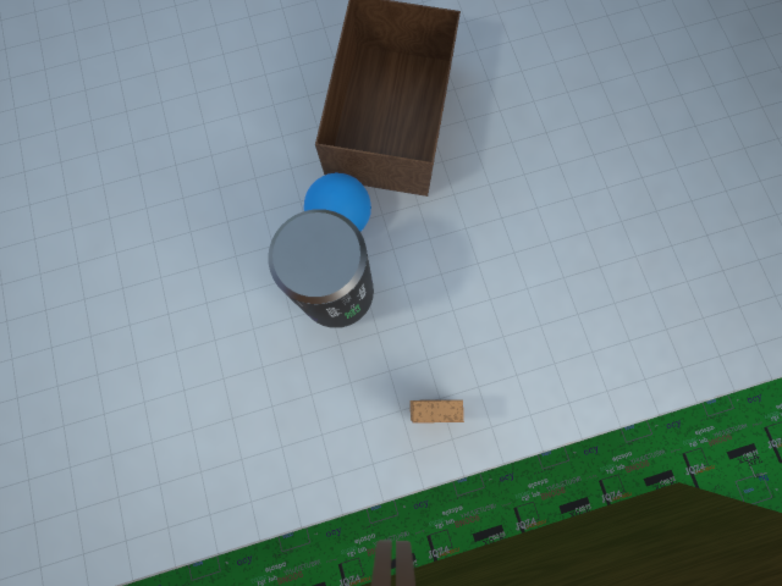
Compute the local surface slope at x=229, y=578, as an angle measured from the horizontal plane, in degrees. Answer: 0
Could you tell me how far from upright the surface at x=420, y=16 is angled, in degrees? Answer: 0
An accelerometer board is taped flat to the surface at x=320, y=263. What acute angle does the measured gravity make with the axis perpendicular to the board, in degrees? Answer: 0
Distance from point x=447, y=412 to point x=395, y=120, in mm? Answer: 282
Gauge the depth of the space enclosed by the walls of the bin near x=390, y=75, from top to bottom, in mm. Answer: 64
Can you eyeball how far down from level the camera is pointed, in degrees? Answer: 78
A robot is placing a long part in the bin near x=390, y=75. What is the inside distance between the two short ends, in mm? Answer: 144
